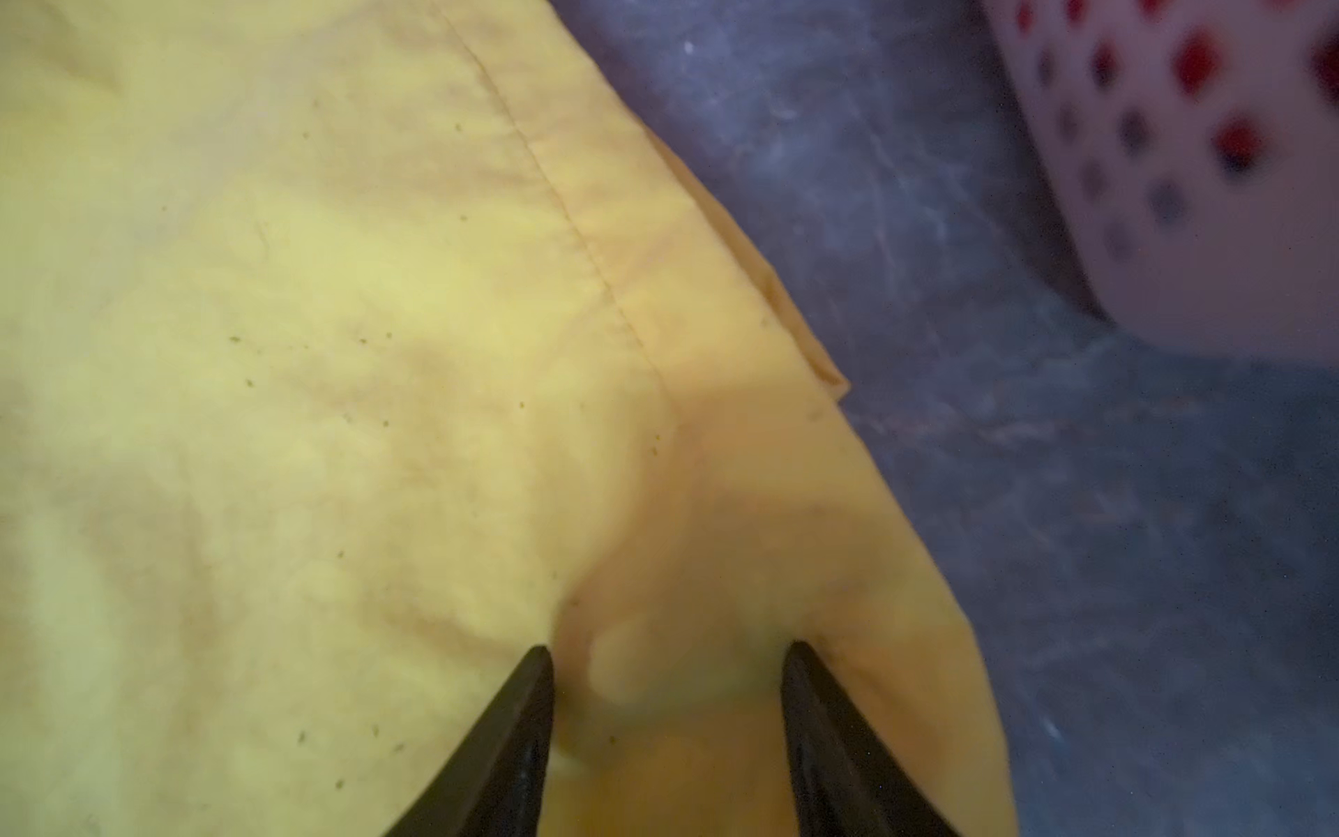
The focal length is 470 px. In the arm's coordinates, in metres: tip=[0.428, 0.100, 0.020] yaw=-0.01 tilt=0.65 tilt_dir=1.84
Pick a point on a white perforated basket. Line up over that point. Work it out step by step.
White perforated basket: pixel (1178, 100)
Spot straight below the gripper: (655, 675)
Gap right in the image ~ 0.080 m
Gap up in the image ~ 0.084 m
Image right, in the arm's axes = (cos(yaw), sin(yaw)) = (cos(-0.01), sin(-0.01)) = (1.000, -0.010)
Image up, in the arm's axes = (-sin(yaw), cos(yaw)) = (0.010, 1.000)
Move = gap right * image right + gap up * image up = 0.080 * (1.000, -0.010) + 0.084 * (0.010, 1.000) = (0.081, 0.083) m
Goal = tip + move = (0.428, 0.100) + (0.081, 0.083) = (0.509, 0.183) m
Distance to move = sqrt(0.081**2 + 0.083**2) = 0.116 m
Lined up to begin with (within 0.02 m)? 0.116 >= 0.02, so no
